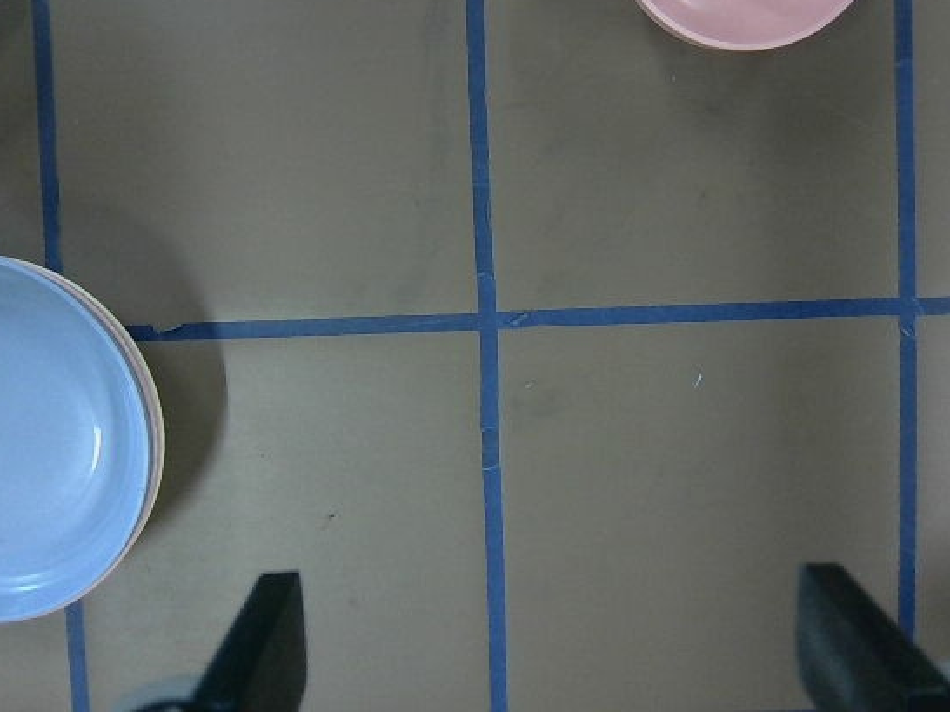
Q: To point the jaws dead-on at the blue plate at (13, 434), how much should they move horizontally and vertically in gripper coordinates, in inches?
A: left by 11.1, then down by 1.9
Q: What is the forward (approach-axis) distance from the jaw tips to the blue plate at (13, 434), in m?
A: 0.295
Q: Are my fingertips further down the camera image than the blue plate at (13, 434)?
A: yes
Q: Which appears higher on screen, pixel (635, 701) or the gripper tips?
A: the gripper tips
